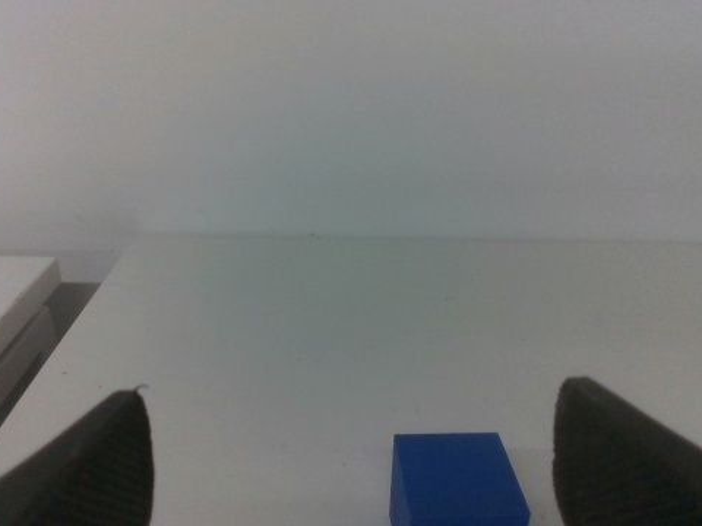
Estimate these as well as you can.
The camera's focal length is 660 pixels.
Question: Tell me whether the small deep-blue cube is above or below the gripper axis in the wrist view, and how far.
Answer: Shift 12 centimeters down to line up.

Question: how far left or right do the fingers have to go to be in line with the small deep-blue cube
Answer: Something like 5 centimeters to the right.

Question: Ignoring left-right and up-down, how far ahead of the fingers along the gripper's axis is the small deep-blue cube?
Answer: I'd say 13 centimeters.

